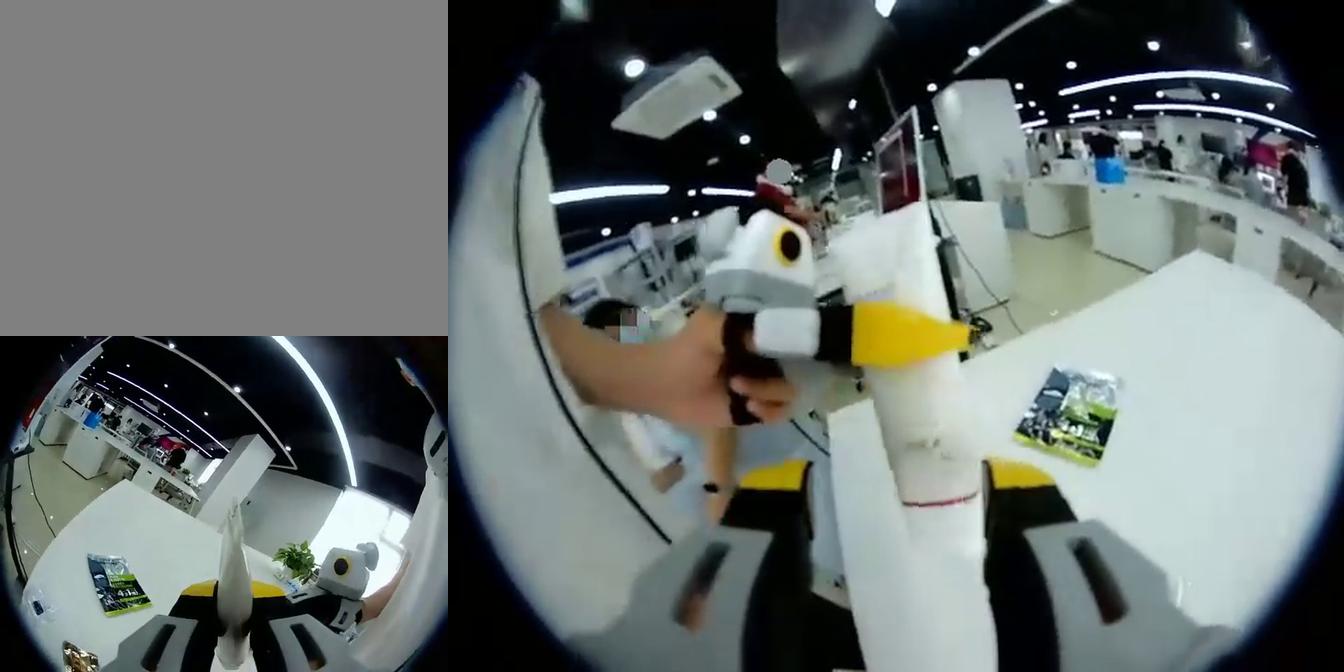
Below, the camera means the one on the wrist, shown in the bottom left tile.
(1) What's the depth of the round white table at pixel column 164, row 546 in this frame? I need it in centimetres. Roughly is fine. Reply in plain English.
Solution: In camera coordinates, the round white table at pixel column 164, row 546 has a depth of 51 centimetres.
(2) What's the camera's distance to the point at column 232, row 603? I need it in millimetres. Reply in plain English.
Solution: Along the camera's viewing axis, the point at column 232, row 603 is 69 millimetres out.
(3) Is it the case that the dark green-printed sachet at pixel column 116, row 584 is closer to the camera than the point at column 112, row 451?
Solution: yes
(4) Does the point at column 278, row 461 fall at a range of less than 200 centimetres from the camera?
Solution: no
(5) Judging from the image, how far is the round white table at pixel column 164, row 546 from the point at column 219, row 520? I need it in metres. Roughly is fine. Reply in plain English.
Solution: From the round white table at pixel column 164, row 546 to the point at column 219, row 520 it is 2.57 metres.
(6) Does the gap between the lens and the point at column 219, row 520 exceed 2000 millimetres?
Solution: yes
